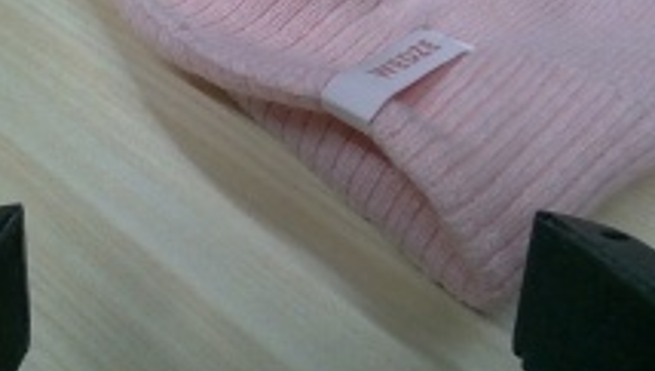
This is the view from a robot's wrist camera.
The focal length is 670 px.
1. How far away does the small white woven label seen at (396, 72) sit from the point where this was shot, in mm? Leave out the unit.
130
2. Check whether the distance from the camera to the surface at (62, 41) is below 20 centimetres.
yep
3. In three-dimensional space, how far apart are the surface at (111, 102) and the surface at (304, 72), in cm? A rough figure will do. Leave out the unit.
5
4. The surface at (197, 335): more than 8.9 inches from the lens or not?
nope
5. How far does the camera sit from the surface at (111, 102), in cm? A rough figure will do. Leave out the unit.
15
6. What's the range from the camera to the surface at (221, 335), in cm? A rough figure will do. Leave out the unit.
13
